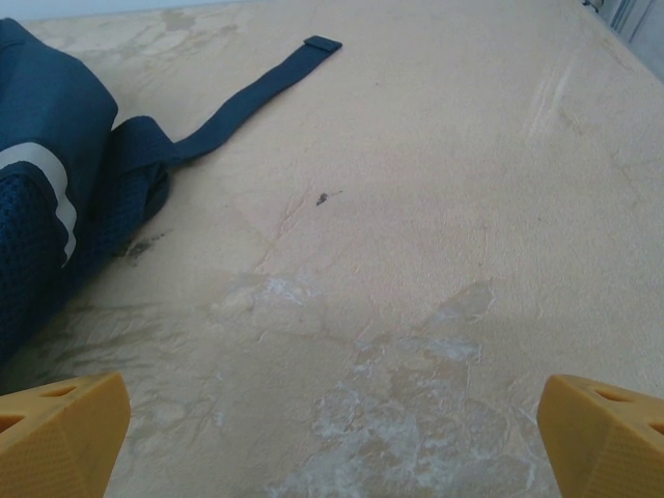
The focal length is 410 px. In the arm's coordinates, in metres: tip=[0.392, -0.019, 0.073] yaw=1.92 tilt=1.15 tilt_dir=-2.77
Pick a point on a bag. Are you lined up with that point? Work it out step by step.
Bag: at (52, 176)
Spot straight below the gripper: (347, 459)
Gap right in the image ≈ -0.098 m
Gap up in the image ≈ 0.076 m
Image right, in the arm's axes = (cos(yaw), sin(yaw)) = (cos(1.92), sin(1.92)) = (-0.342, 0.940)
Image up, in the arm's axes = (-sin(yaw), cos(yaw)) = (-0.940, -0.342)
Move = gap right · image right + gap up · image up = -0.098 · (-0.342, 0.940) + 0.076 · (-0.940, -0.342) = (-0.038, -0.118) m
New position = tip + move = (0.392, -0.019) + (-0.038, -0.118) = (0.354, -0.137) m
Distance to move = √((-0.038)² + (-0.118)²) = 0.124 m
Lined up (within 0.02 m)? 0.124 ≥ 0.02, so no
